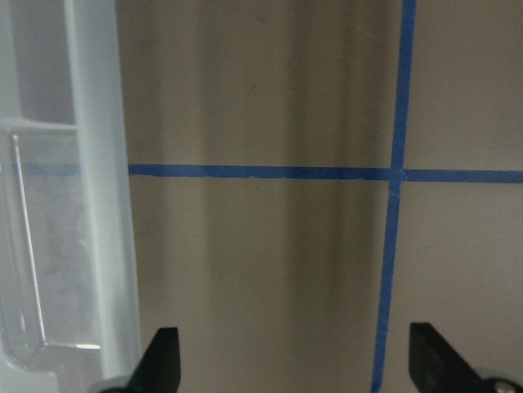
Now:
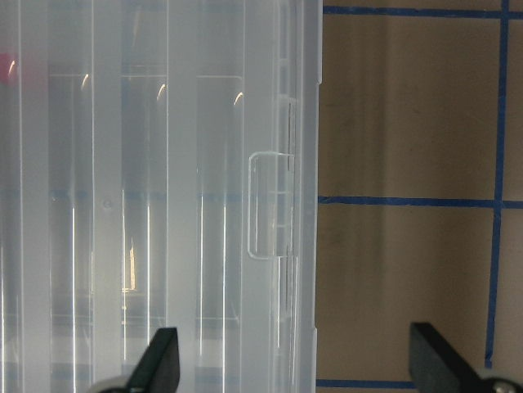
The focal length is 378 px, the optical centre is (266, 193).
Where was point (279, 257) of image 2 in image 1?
out of view
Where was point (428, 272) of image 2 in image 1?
[286, 276]
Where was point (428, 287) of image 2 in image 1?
[287, 298]
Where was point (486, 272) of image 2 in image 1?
[374, 276]
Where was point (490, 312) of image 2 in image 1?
[379, 331]
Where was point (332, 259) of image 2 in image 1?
[141, 259]
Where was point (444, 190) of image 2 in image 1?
[310, 153]
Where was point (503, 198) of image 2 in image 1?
[406, 165]
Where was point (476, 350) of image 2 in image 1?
[358, 380]
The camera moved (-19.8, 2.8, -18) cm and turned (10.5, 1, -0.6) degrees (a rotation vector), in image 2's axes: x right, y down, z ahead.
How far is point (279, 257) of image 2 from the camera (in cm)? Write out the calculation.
Match in image 1: out of view, so can't triangulate
Depth by eye ~ 30.9 cm
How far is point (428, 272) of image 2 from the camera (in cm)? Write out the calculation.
Match in image 1: (286, 276)
Lens distortion: small
Without the rotation = (286, 276) rotated by (-10.5, -1, 0.6) degrees = (279, 353)
Shift in x = 279 - 428 = -149 px
Pixels from centre = 279 - 266 = 13 px
Depth = (focal length * move right - pixels from centre * move ahead) / shift = (378 * (-19.8) - 13 * (-18)) / (-149) = (-7484.4 - (-234)) / (-149) = -7250.4 / (-149) = 48.7 cm
